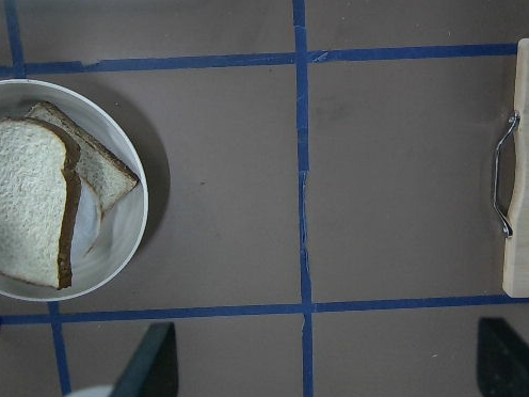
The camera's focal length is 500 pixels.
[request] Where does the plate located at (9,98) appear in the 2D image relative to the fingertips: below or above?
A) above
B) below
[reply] A
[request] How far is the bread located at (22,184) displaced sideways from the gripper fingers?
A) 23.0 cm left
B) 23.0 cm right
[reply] A
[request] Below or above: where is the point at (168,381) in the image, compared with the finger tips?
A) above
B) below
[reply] B
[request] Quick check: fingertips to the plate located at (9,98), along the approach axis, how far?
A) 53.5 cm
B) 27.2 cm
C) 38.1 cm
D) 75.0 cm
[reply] B
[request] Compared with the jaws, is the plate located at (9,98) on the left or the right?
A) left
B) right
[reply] A
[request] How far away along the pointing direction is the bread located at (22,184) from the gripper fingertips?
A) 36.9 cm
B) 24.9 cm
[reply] B
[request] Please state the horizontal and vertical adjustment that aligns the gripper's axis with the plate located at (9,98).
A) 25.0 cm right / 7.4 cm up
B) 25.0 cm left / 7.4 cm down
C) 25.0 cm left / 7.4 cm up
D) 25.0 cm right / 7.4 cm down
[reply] C
